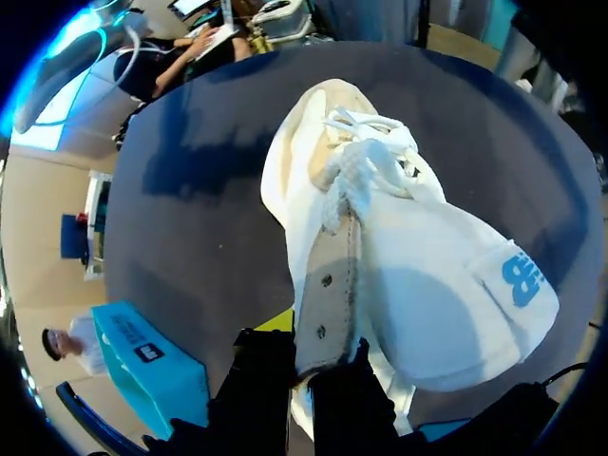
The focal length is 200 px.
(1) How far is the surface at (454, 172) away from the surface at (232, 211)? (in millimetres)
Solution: around 307 mm
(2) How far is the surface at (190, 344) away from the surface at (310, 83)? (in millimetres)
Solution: around 513 mm
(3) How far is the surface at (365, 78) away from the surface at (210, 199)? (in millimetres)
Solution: around 309 mm
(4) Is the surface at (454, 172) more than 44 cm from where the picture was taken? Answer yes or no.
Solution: no
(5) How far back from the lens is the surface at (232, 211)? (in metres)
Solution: around 0.28 m
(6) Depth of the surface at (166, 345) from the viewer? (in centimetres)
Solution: around 31 cm
